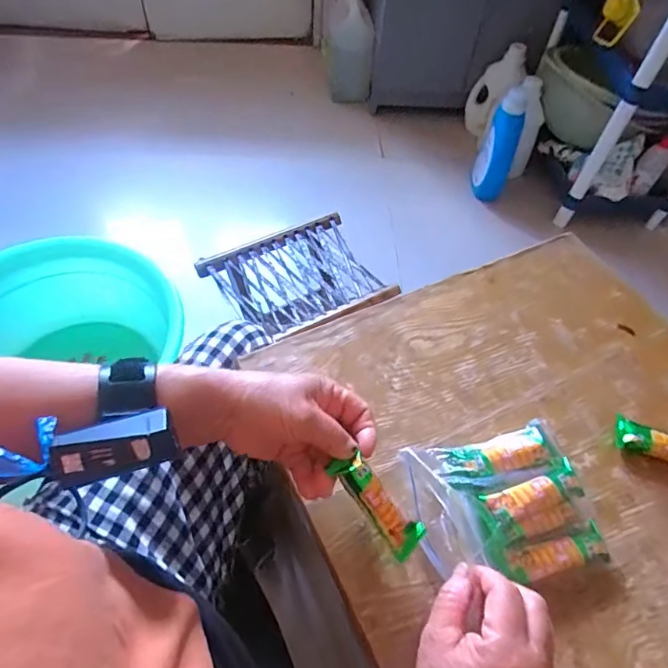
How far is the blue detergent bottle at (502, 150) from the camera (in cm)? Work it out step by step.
Opposite edges: (520, 84), (479, 200)
Physical size: about 33.5 cm
Size in pixels = sqrt((520 - 479)^2 + (200 - 84)^2) = 123 px
Focal length: about 490 px
Distance from the camera = focal length * physical size / size in pixels = 490 * 33.5 / 123 = 133.5 cm
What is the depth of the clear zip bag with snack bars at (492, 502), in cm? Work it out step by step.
Opposite edges: (422, 547), (590, 508)
Physical size: about 13.7 cm
Size in pixels = sqrt((590 - 422)^2 + (547 - 508)^2) = 172 px
Distance from the camera = focal length * physical size / size in pixels = 490 * 13.7 / 172 = 39.0 cm
